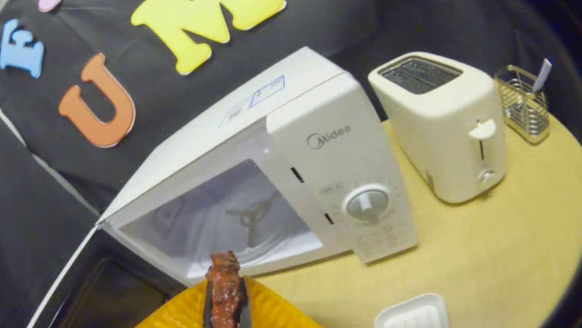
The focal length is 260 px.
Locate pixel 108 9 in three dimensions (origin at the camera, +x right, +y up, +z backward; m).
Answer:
(-0.480, 0.559, -0.464)

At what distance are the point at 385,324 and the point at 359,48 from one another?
0.614 m

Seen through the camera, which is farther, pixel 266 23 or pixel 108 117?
pixel 108 117

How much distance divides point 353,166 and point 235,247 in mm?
283

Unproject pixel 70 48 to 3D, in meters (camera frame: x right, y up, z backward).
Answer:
(-0.676, 0.478, -0.507)

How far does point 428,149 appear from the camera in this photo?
0.269 meters

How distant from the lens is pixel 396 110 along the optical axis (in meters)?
0.320

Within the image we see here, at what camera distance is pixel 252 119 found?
0.214 metres

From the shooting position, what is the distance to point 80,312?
180 mm

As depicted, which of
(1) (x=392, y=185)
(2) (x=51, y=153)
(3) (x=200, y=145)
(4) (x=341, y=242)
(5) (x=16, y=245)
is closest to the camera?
(1) (x=392, y=185)

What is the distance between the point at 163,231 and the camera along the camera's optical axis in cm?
37.7

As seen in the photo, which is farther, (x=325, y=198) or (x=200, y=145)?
(x=200, y=145)

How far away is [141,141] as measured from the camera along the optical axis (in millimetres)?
702

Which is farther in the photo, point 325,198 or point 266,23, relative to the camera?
point 266,23

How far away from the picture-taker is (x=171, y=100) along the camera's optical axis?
63.7 cm

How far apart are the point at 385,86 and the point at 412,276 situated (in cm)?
27.9

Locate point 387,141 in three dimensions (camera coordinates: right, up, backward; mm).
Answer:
(79, 21, -192)

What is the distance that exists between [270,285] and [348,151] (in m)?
0.275

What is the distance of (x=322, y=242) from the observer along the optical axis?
0.306m

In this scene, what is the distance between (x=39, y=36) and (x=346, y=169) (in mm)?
1106

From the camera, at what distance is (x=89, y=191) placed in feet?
2.682

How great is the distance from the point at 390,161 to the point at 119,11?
0.801 meters

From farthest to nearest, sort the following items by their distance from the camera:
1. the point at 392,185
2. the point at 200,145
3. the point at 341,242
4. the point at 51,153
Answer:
the point at 51,153
the point at 341,242
the point at 200,145
the point at 392,185
